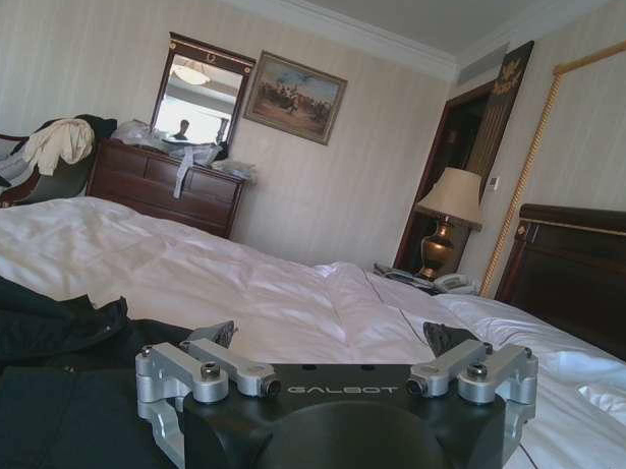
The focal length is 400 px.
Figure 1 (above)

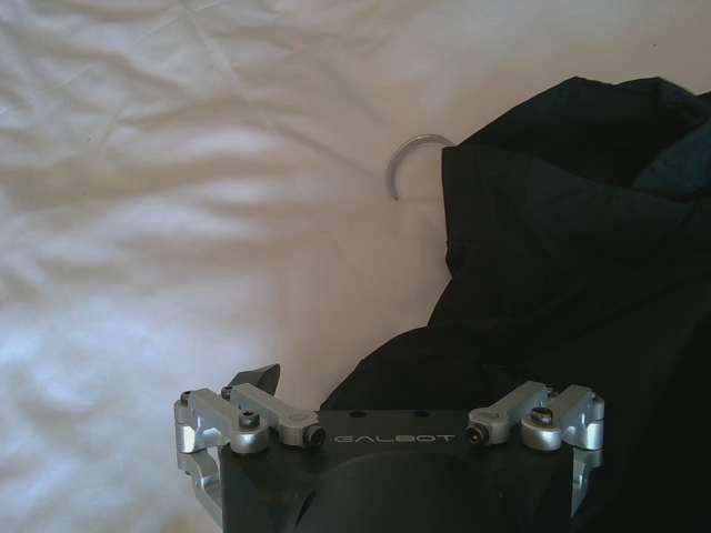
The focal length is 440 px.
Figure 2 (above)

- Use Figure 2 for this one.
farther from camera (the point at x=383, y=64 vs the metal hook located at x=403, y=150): The point at x=383, y=64
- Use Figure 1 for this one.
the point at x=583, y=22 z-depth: 2.17 m
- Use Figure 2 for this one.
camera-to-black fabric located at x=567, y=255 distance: 0.23 m
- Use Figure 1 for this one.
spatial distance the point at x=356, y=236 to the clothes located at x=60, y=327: 3.46 m
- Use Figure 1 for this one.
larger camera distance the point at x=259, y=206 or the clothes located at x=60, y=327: The point at x=259, y=206
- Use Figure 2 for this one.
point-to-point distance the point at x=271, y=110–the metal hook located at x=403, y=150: 0.11 m
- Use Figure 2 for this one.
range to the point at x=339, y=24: 0.39 m
